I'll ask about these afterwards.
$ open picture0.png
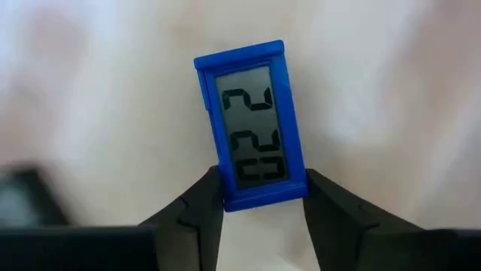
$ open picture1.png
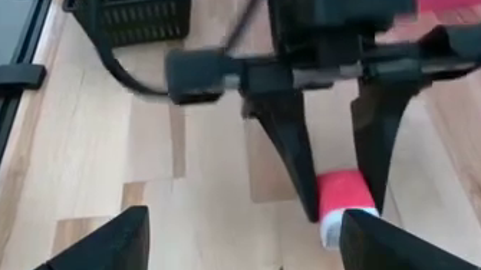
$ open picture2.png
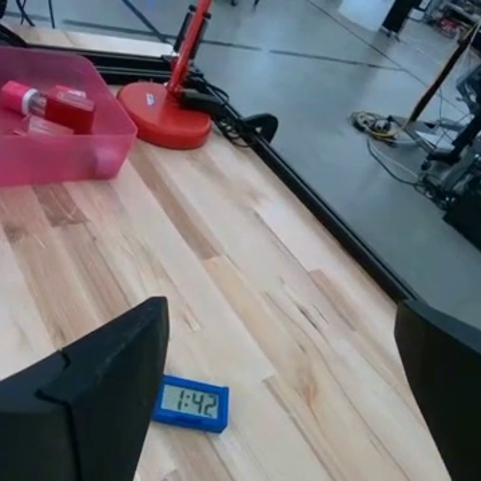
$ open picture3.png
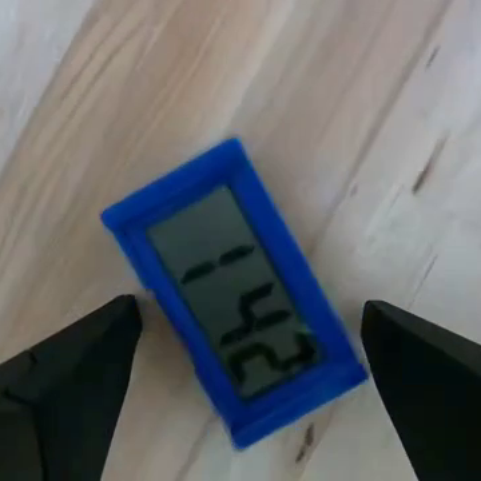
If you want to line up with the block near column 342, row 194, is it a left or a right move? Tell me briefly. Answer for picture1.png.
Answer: My answer: right.
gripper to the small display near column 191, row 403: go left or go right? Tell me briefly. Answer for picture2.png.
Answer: Left, as far as I can tell.
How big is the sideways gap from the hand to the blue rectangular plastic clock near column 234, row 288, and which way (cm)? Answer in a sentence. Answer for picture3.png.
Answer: That's 0.5 centimetres left.
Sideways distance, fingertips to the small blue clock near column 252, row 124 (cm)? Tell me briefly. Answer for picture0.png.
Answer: Maybe 0.6 centimetres left.
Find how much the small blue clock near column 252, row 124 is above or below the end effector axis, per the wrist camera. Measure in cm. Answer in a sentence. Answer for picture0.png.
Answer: Go 2.7 centimetres up.
